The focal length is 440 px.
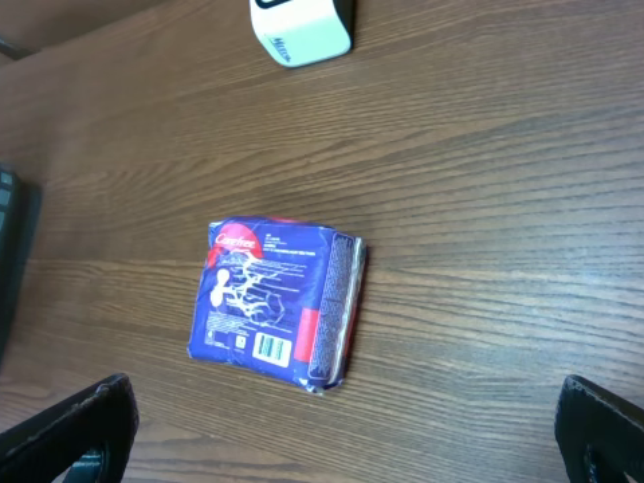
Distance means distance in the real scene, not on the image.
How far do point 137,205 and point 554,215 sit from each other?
46.3 centimetres

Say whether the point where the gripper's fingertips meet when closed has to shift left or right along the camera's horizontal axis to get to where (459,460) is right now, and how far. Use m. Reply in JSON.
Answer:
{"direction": "right", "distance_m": 0.090}

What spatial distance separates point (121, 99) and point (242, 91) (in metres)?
0.23

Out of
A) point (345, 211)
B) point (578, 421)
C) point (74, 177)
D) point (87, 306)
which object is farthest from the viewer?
point (74, 177)

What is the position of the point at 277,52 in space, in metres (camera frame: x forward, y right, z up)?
(0.443, -0.045, 0.192)

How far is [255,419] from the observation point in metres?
0.39

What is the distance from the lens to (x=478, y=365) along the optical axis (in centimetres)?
30.2

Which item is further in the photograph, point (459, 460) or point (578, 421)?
point (459, 460)

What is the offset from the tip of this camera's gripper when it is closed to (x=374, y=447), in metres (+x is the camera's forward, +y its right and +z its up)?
(0.231, 0.036, -0.121)

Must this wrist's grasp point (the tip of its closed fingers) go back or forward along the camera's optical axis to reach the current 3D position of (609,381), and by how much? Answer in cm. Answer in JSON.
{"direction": "forward", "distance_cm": 16.5}

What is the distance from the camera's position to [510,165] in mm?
323

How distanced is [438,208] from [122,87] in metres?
0.51

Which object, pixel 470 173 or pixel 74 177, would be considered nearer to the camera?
pixel 470 173

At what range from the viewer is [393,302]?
1.133 feet

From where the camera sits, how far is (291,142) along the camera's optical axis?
1.450 ft

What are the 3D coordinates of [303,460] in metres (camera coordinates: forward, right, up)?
(0.353, -0.014, -0.178)

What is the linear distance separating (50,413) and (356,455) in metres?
0.30

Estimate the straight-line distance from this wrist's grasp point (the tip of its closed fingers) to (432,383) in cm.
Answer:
24.4

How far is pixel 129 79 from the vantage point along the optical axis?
2.060ft

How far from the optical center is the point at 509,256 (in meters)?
0.31

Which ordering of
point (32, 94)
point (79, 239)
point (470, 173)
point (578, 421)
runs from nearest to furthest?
point (578, 421)
point (470, 173)
point (79, 239)
point (32, 94)

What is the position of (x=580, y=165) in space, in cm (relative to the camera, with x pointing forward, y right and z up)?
(29.7, 18.3, 5.4)

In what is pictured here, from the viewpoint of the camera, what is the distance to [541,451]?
27.0 cm

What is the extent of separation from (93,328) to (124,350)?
67 mm

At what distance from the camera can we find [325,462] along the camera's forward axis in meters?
0.34

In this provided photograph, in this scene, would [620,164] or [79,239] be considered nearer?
[620,164]

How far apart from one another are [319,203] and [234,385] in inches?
7.35
